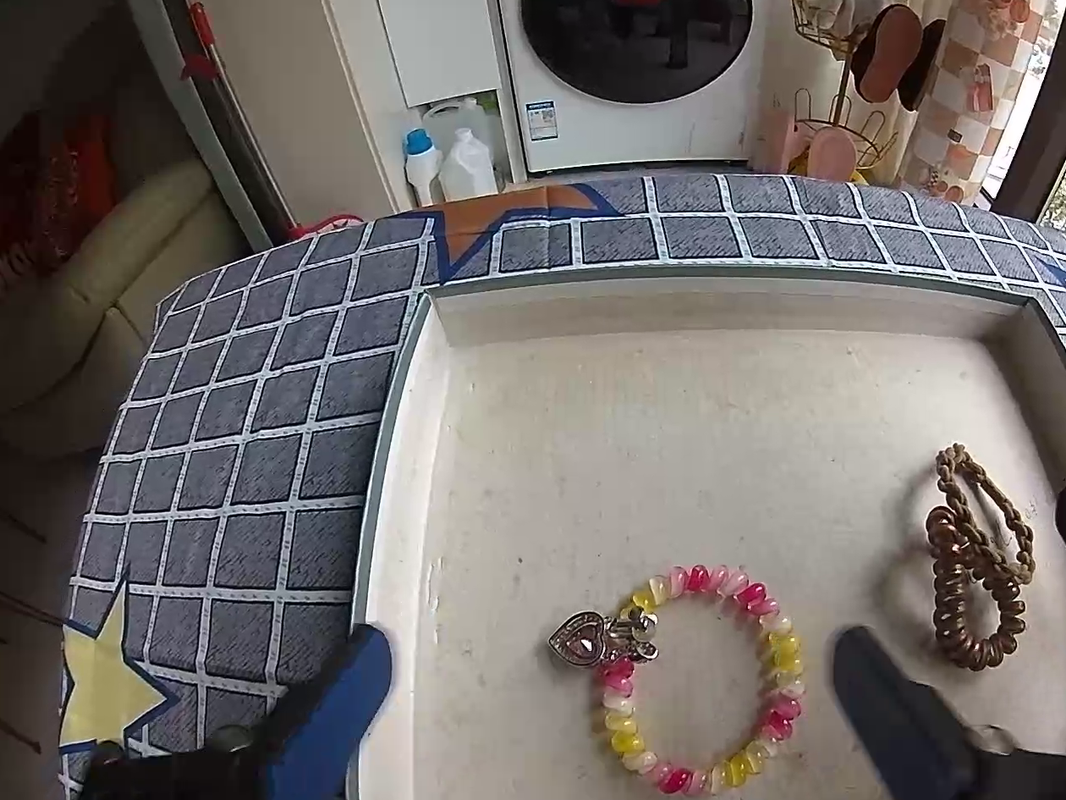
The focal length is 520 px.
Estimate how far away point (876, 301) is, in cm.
20.3
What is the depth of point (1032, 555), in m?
0.162
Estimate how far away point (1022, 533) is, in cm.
15.6
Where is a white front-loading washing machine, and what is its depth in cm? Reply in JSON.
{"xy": [612, 72], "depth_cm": 92.0}
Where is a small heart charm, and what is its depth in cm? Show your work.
Position in the image: (579, 641)
Edge pixels: (564, 621), (603, 657)
Size in the image = √((603 - 564)² + (657 - 621)²) = 53 px
Physical size ≈ 1.7 cm
Distance from the camera = focal length · physical size / size in the image = 520 · 1.7 / 53 = 16.7 cm
